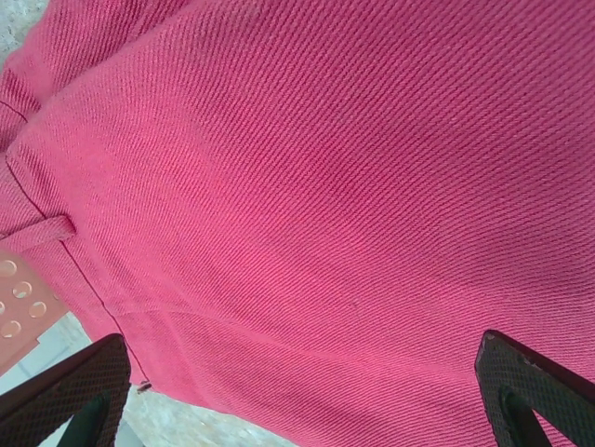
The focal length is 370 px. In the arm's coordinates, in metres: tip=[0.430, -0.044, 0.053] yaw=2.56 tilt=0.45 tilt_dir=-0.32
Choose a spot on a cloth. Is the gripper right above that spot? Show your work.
Cloth: at (312, 193)
Spot straight below the gripper: (357, 251)
Offset right in the image ~ -0.017 m
Offset up in the image ~ 0.020 m
Image right, in the arm's axes = (cos(yaw), sin(yaw)) = (cos(2.56), sin(2.56)) = (-0.836, 0.549)
Image up, in the arm's axes = (-sin(yaw), cos(yaw)) = (-0.549, -0.836)
Move = offset right * image right + offset up * image up = -0.017 * (-0.836, 0.549) + 0.020 * (-0.549, -0.836) = (0.003, -0.026) m
New position = tip + move = (0.430, -0.044) + (0.003, -0.026) = (0.433, -0.070) m
Length of the move = sqrt(0.003**2 + (-0.026)**2) = 0.026 m
Lined up (within 0.02 m)? 0.026 >= 0.02, so no
